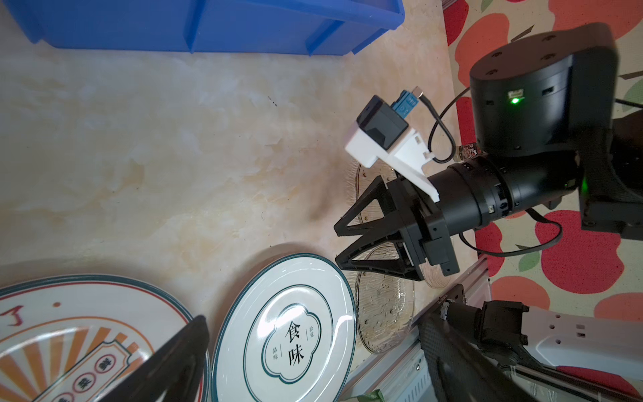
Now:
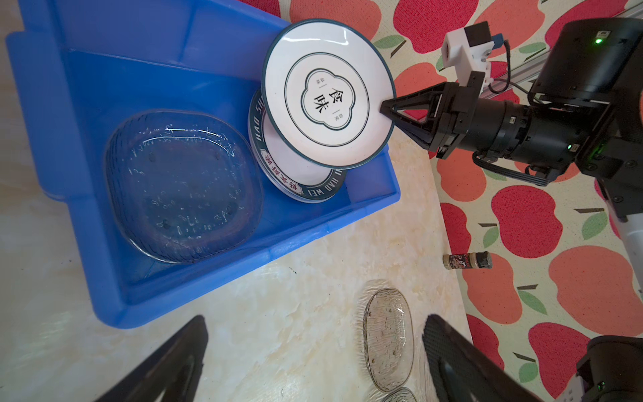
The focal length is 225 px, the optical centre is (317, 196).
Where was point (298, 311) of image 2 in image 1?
[280, 145]
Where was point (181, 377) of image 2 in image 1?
on the gripper
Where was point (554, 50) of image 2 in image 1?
moved
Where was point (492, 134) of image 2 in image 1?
moved
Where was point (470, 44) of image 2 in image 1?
moved
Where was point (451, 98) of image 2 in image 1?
moved
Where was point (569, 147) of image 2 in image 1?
moved
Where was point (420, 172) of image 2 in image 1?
[435, 51]
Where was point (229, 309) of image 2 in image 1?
[193, 115]
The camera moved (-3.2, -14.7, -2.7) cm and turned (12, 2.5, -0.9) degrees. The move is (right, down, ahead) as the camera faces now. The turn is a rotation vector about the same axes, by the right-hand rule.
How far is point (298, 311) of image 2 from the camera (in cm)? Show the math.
Match in image 1: (280, 145)
Lens distortion: small, but non-square pixels can throw off triangulation
Estimated depth ≈ 30.6 cm
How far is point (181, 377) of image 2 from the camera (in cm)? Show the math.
Match in image 1: it moves with the camera, so can't triangulate
Estimated depth ≈ 7.9 cm
